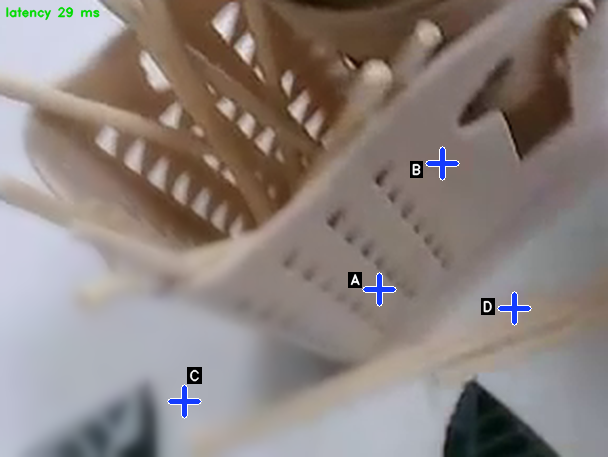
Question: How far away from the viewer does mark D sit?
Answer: The camera is 13.7 inches from mark D.

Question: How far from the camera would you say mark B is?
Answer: The depth is 11.2 inches.

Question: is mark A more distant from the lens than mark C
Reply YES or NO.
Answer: NO.

